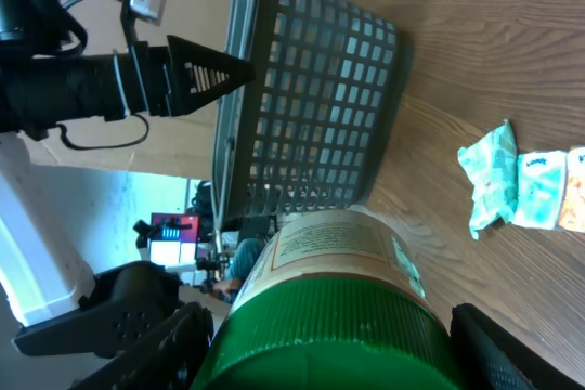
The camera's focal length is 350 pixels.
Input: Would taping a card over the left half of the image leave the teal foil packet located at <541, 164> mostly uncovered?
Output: yes
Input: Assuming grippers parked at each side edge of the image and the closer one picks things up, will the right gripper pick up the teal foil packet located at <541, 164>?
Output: yes
